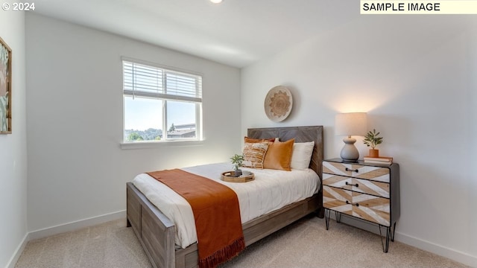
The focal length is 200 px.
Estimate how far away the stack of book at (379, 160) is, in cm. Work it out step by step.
Opposite edges: (363, 159), (392, 160)
Physical size ≈ 32.0 cm
Size in the image = √((392 − 363)² + (160 − 159)²) = 29 px
Depth = focal length × physical size ÷ size in the image = 200 × 32.0 ÷ 29 = 220.7 cm
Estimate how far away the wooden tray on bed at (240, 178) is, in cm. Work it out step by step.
Opposite edges: (220, 176), (254, 176)
Physical size ≈ 36.9 cm
Size in the image = 254 − 220 = 34 px
Depth = focal length × physical size ÷ size in the image = 200 × 36.9 ÷ 34 = 217.1 cm
